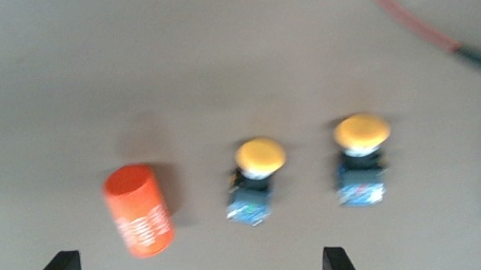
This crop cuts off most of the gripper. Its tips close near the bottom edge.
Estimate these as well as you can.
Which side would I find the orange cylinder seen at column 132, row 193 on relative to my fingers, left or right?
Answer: Left.
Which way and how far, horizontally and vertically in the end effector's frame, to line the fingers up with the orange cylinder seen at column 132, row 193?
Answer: Left 77 millimeters, then down 36 millimeters.
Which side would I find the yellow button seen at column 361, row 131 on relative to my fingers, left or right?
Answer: Right.
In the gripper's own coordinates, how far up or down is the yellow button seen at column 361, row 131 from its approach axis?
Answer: Up 25 millimeters.
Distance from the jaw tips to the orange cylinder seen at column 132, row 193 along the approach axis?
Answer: Approximately 198 millimeters.
